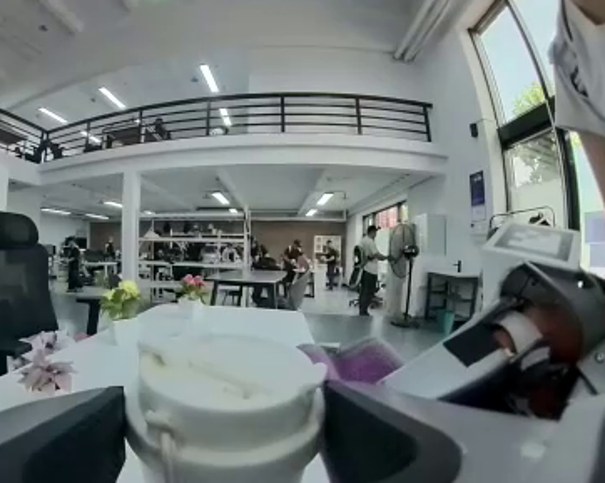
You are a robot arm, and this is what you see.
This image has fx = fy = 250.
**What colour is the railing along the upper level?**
Black

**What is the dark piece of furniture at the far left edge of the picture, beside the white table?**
An office chair

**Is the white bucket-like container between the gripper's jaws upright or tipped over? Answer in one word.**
Upright

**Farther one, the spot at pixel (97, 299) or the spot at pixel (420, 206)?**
the spot at pixel (420, 206)

